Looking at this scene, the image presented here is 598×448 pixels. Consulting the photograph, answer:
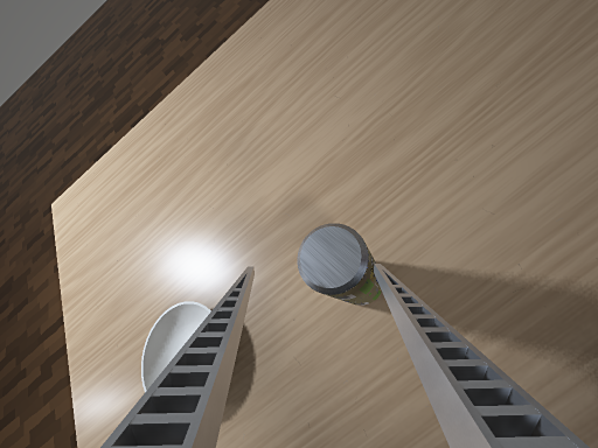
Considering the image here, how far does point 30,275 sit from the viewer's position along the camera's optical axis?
1.790m

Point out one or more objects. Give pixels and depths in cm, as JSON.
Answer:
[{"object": "can", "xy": [339, 264], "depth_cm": 18.2}]

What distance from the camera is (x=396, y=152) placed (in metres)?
0.341

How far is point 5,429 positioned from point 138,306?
1.904 m

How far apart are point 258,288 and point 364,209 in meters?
0.174

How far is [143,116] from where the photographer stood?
1.945 meters

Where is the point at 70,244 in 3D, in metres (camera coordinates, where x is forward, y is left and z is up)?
(0.541, 0.473, -0.042)

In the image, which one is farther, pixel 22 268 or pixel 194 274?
pixel 22 268

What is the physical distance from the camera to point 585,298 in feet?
0.751

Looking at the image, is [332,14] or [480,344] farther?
[332,14]

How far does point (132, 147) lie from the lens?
0.577 m

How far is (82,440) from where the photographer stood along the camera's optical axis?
37.1cm

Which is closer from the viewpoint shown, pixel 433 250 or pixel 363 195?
pixel 433 250

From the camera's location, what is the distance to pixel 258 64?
509 mm

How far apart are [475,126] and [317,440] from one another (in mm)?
393

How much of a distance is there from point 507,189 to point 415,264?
0.410 ft

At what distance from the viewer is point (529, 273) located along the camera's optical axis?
9.80 inches

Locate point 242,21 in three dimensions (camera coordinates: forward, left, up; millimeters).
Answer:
(1875, 406, 1453)
